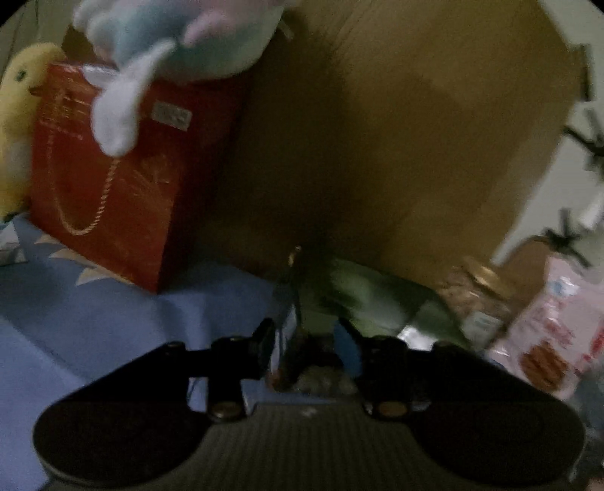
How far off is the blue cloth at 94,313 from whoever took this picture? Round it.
about 19 cm
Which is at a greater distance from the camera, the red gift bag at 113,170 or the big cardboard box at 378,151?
the big cardboard box
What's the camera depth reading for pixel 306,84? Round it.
about 26 cm
